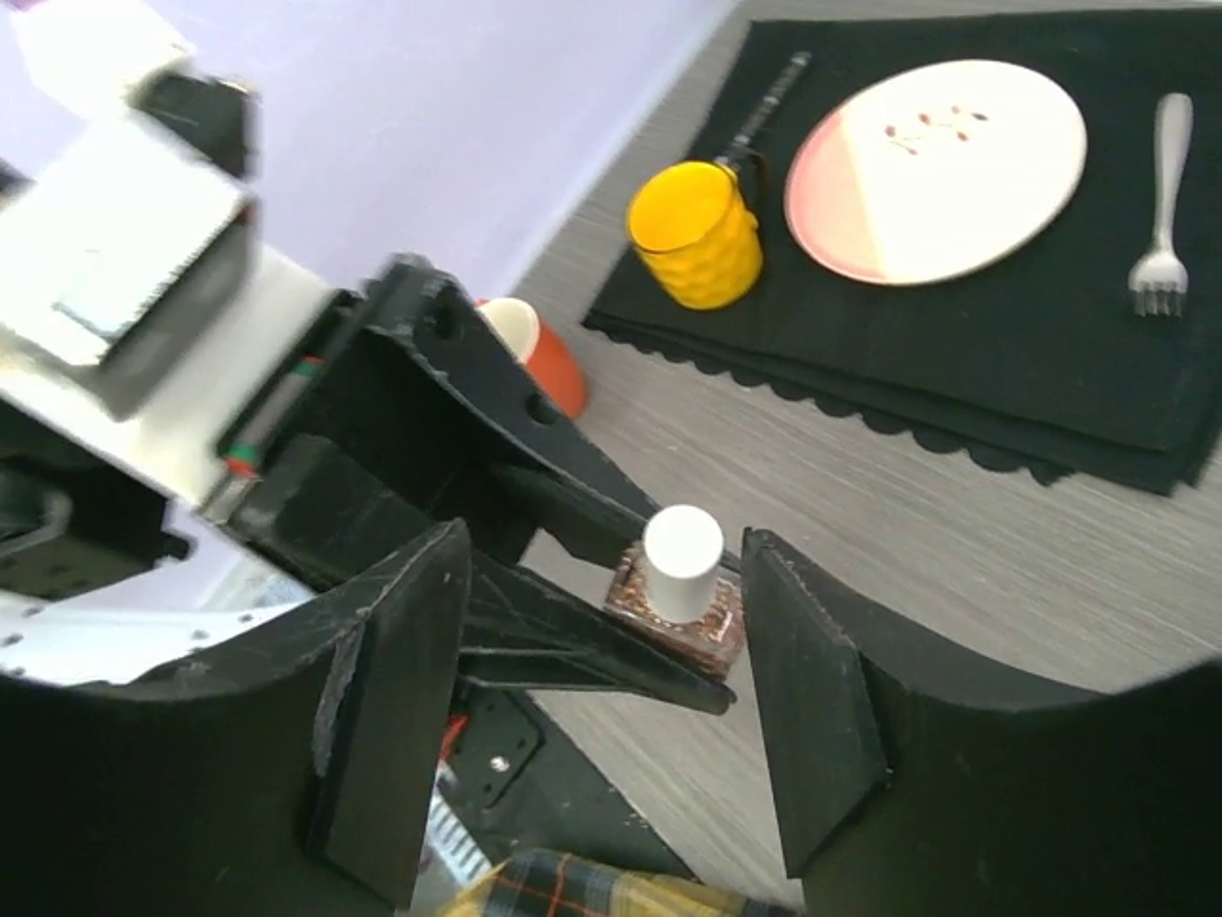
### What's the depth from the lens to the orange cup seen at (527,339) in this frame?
About 583 mm from the camera.

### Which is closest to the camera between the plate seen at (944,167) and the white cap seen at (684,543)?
Looks like the white cap.

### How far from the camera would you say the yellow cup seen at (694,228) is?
The depth is 558 mm.

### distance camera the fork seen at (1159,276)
Close to 462 mm.

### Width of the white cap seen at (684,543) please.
About 14 mm, judging by the image.

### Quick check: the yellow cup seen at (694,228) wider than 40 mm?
Yes

